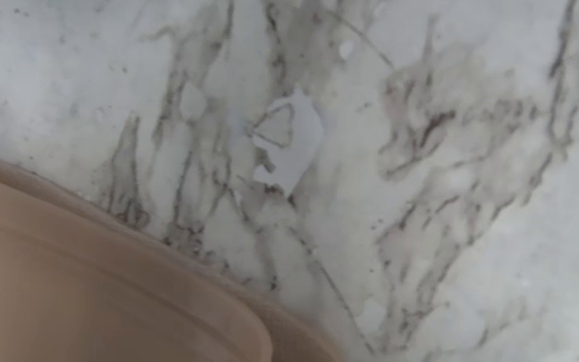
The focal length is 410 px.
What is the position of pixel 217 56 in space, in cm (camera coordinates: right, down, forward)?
(-2.0, -3.1, 12.0)

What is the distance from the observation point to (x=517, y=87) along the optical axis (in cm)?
9.6

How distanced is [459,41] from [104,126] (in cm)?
10.2

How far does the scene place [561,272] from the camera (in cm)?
8.7

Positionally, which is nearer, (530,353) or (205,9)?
(530,353)

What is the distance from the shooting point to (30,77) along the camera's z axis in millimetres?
141

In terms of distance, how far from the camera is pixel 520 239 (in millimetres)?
91

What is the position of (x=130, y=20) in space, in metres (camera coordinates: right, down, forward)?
(-0.048, -0.044, 0.131)

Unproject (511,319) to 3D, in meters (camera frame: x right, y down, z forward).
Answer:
(0.049, 0.029, 0.089)

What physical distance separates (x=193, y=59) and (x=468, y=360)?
104 mm

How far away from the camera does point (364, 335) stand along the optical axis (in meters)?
0.10

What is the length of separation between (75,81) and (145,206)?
46 mm

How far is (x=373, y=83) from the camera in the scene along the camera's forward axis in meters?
0.11

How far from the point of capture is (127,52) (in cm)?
13.0

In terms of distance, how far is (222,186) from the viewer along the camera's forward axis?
116 mm

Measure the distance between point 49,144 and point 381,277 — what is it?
11.4 centimetres

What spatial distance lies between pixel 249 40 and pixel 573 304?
98 mm

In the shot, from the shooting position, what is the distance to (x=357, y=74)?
0.354 ft

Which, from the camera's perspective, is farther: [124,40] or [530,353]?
[124,40]

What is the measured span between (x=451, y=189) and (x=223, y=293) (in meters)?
0.06

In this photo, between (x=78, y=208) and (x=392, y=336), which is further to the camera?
(x=78, y=208)
